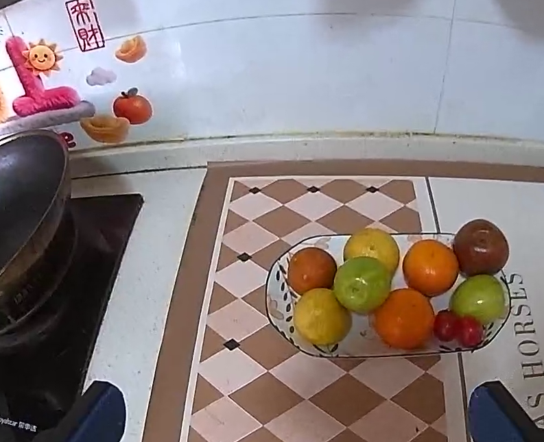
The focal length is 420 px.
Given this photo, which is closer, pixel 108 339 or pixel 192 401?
pixel 192 401

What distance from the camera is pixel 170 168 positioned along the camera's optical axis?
67.6 cm

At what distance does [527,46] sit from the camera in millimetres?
462

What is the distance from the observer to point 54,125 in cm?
63.1

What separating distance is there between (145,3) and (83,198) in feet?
1.097

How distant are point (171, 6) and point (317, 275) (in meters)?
0.380

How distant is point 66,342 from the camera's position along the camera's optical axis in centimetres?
47.3

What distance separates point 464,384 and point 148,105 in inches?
22.28

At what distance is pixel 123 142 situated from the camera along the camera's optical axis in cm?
65.9

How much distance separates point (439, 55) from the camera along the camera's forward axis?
19.76 inches

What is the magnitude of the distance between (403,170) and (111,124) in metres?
0.462

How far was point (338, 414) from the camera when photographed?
1.280 ft

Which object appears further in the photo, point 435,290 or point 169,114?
point 169,114

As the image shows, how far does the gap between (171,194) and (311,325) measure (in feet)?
1.091

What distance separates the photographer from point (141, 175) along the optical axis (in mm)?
675

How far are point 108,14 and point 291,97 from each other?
0.284 meters

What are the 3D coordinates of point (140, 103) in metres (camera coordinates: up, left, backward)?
(0.179, 0.199, -0.599)

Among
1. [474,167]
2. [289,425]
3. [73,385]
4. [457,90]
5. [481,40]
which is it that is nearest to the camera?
[289,425]

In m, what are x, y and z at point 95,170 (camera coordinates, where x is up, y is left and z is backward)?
(0.092, 0.308, -0.687)

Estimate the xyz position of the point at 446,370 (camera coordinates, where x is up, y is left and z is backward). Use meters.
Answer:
(-0.159, -0.189, -0.406)

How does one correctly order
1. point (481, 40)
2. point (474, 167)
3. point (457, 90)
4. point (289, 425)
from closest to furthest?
point (289, 425) < point (481, 40) < point (457, 90) < point (474, 167)

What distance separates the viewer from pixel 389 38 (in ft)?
1.619

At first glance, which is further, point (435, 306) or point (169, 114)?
point (169, 114)
